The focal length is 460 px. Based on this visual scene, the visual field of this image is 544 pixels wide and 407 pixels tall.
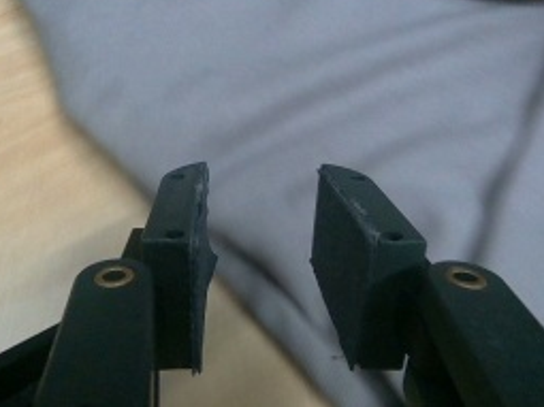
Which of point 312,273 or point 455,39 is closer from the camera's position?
point 312,273

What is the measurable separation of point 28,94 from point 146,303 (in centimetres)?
13.0

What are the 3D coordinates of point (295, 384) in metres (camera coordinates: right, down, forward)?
(0.006, 0.049, 0.128)

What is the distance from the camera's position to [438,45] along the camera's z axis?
0.673 ft

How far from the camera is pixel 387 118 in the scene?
0.18m

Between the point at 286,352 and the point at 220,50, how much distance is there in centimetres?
11.9

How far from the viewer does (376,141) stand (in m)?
0.17

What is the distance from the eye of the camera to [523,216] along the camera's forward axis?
0.17 metres

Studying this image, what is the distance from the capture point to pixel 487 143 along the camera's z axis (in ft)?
0.60

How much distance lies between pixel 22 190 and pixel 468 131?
0.529 feet

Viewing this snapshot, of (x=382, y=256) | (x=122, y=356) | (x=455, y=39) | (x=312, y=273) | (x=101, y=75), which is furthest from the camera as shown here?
(x=455, y=39)

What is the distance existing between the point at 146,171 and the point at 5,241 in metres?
0.05

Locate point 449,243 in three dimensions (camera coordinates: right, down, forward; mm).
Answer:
(56, 13, 157)

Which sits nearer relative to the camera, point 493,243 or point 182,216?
point 182,216

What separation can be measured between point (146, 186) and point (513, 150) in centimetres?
13.5

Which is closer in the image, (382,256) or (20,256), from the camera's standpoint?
(382,256)

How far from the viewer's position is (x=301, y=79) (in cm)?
18.3

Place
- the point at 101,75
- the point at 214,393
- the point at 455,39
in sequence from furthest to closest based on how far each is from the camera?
the point at 455,39
the point at 101,75
the point at 214,393

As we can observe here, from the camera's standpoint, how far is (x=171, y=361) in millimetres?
81

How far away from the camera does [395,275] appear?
0.08 m

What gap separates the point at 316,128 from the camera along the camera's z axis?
17.2 centimetres

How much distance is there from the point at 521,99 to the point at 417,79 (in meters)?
0.04

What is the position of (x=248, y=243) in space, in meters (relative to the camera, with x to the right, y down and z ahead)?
(-0.008, 0.013, 0.145)
